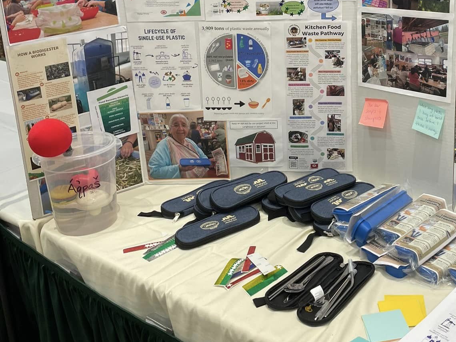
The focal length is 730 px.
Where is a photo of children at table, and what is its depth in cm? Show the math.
Position in the image: (405, 53)
Edge pixels: (361, 32), (447, 72)
Apparent size = sqrt((447 - 361)**2 + (72 - 32)**2) = 95 px
True size ~ 23.2 cm
Depth = focal length * true size / apparent size = 730 * 23.2 / 95 = 178.3 cm
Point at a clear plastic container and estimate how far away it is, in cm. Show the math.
Position in the image: (83, 185)
Edge pixels: (78, 234), (89, 132)
Apparent size = sqrt((89 - 78)**2 + (234 - 132)**2) = 103 px
True size ~ 25.2 cm
Depth = focal length * true size / apparent size = 730 * 25.2 / 103 = 178.6 cm
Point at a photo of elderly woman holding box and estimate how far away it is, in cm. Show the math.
Position in the image: (176, 153)
Edge pixels: (173, 178), (182, 113)
Apparent size = sqrt((182 - 173)**2 + (178 - 113)**2) = 66 px
True size ~ 17.9 cm
Depth = focal length * true size / apparent size = 730 * 17.9 / 66 = 198.0 cm
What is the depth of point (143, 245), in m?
1.74
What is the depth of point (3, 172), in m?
2.08
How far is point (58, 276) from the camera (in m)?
1.82
